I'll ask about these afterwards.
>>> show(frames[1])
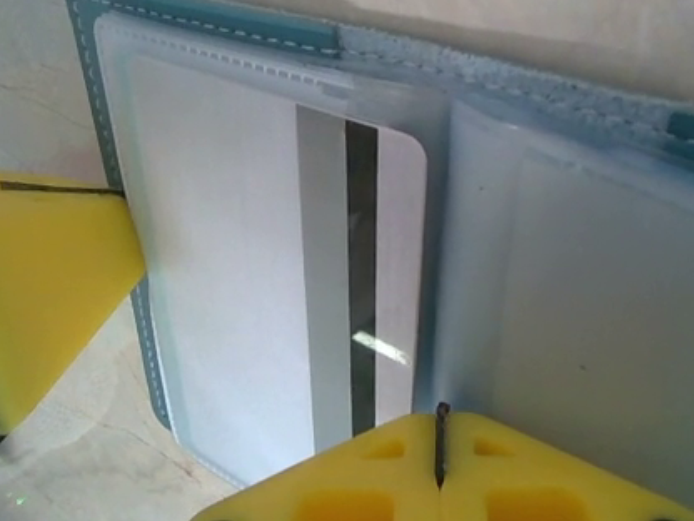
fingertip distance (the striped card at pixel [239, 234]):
1.8 inches
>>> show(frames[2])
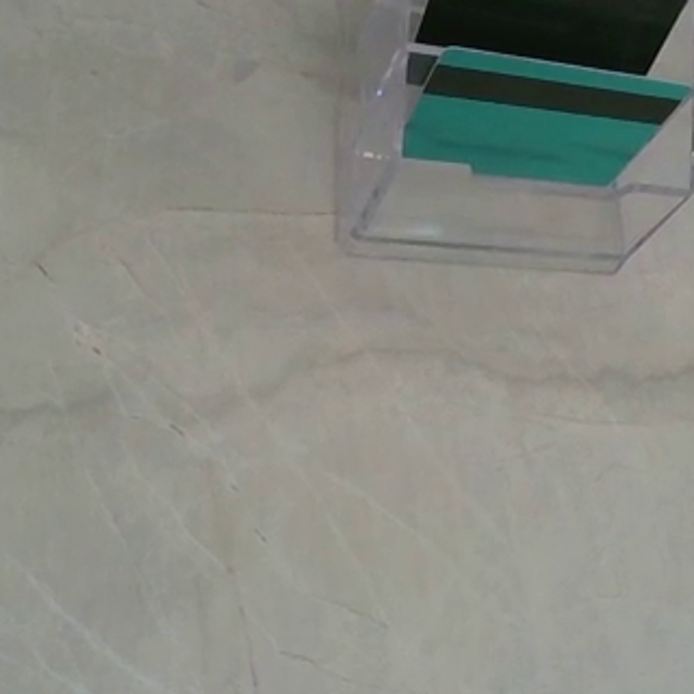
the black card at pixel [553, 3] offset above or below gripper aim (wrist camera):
0.7 inches up
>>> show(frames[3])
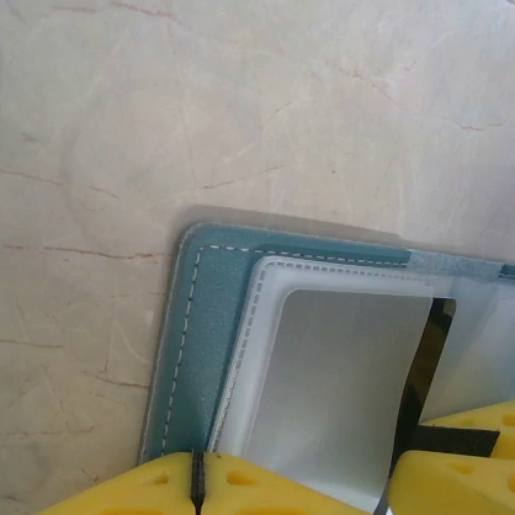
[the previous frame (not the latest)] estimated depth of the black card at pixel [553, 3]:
10.2 inches
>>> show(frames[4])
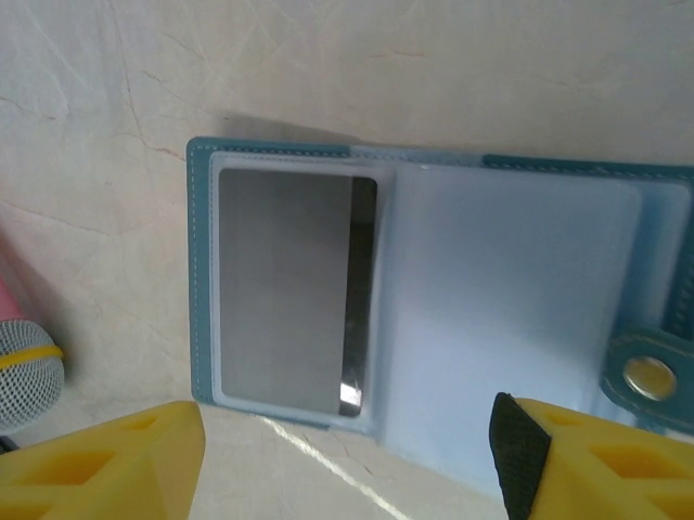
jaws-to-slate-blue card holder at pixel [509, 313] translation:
1.8 inches to the right; 0.2 inches up; 1.4 inches forward
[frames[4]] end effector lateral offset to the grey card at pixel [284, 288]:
0.9 inches to the left
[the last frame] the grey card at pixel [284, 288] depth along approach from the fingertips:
2.4 inches
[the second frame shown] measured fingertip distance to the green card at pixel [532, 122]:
7.7 inches
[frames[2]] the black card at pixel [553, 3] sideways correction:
2.1 inches to the right
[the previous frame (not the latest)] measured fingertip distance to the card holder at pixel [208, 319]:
1.3 inches
